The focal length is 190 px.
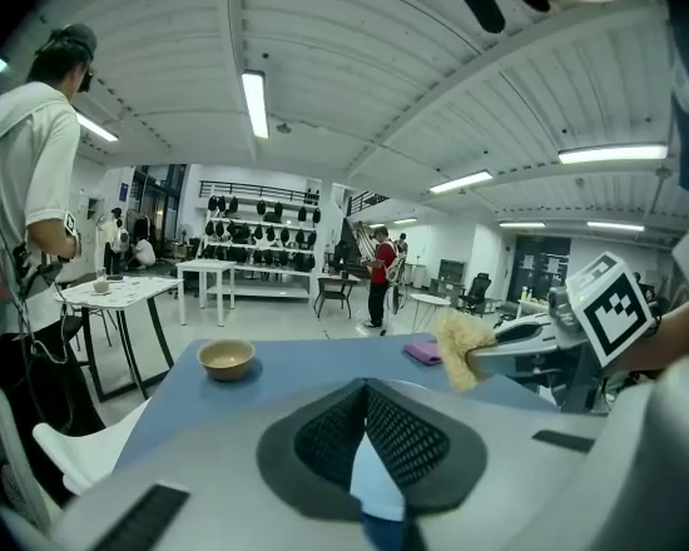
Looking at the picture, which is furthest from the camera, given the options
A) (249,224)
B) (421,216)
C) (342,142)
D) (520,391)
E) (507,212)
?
(421,216)

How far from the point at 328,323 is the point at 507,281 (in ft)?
18.19

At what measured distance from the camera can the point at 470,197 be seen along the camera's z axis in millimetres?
3604

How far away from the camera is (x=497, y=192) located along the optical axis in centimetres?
301.5

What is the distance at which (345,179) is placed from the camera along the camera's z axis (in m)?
3.75

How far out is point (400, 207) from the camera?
5.20 m

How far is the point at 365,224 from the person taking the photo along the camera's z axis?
6036mm

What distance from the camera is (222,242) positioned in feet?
9.54

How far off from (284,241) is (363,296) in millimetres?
2173

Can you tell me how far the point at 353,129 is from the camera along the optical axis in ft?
7.55

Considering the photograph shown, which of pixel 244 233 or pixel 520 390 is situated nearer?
pixel 520 390

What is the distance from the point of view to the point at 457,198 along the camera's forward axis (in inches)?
152.48

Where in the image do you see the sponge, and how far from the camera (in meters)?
[464, 346], 0.183 meters

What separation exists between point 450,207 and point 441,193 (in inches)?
34.90

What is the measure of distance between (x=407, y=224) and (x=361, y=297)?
9.687ft

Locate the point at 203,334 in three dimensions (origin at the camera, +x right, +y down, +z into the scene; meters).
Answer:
(-1.591, 0.646, 1.819)

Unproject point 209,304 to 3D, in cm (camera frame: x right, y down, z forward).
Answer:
(-214.5, 44.6, 267.5)

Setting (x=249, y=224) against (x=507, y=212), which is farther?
(x=507, y=212)
